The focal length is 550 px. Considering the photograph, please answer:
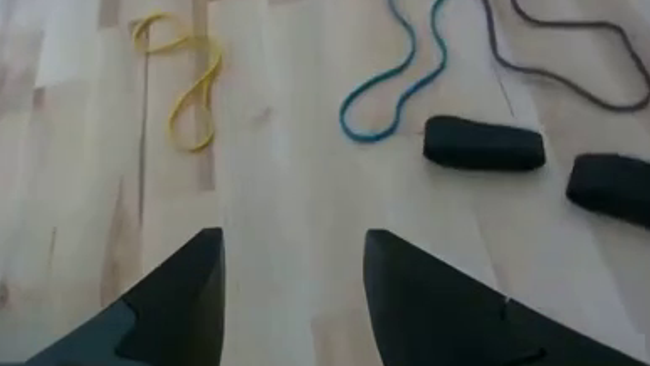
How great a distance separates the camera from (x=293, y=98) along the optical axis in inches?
12.86

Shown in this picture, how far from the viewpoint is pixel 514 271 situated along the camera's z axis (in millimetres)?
263

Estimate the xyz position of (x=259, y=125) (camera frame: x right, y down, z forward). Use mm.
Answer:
(-40, -35, 321)

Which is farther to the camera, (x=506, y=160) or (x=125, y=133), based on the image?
(x=125, y=133)

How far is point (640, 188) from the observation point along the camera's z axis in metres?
0.258

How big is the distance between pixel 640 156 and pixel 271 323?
195 millimetres

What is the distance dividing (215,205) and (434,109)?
0.132m

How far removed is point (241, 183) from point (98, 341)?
0.798 ft

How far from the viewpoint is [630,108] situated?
0.971 ft

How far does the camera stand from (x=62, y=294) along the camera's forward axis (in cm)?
28.2

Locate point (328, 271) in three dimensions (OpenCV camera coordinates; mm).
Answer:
(1, 43, 273)

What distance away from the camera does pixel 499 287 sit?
26.1 centimetres

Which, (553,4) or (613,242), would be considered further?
(553,4)

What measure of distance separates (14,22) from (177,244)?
25.5cm

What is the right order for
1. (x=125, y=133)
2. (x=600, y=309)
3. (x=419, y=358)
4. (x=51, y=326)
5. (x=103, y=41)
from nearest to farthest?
(x=419, y=358)
(x=600, y=309)
(x=51, y=326)
(x=125, y=133)
(x=103, y=41)

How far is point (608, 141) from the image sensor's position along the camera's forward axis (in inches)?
11.39

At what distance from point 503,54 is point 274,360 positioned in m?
0.210

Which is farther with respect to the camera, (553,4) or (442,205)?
(553,4)

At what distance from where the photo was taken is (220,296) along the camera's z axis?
92 millimetres

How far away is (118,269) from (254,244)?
7.7 centimetres

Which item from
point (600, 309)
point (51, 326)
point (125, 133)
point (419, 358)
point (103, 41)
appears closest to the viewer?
point (419, 358)

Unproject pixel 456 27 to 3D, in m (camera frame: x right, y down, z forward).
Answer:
(0.077, -0.094, 0.337)

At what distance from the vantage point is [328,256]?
0.277 m
